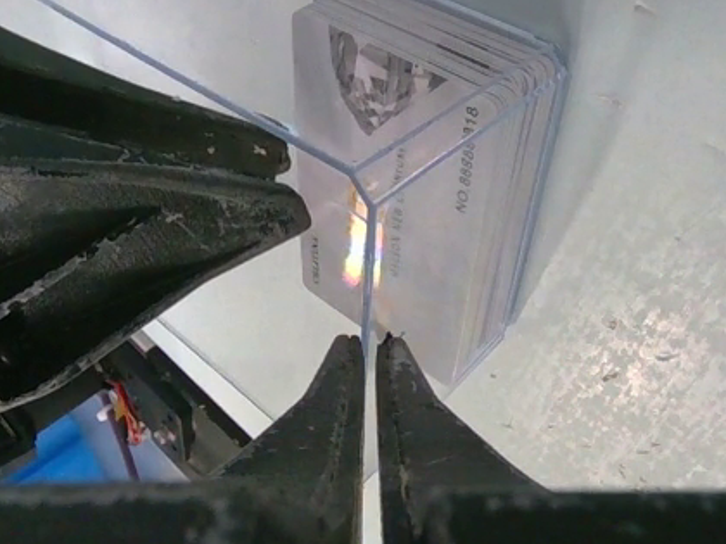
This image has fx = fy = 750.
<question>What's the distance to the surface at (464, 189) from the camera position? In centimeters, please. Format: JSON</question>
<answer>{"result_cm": 15.3}</answer>
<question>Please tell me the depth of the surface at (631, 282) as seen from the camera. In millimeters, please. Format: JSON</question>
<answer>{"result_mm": 169}</answer>
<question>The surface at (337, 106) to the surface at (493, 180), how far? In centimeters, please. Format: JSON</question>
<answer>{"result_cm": 4.0}</answer>
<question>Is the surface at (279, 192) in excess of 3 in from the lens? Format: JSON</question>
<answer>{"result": true}</answer>
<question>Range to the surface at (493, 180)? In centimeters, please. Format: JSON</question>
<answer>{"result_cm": 15.2}</answer>
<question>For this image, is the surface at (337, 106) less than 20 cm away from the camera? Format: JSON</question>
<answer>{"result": true}</answer>
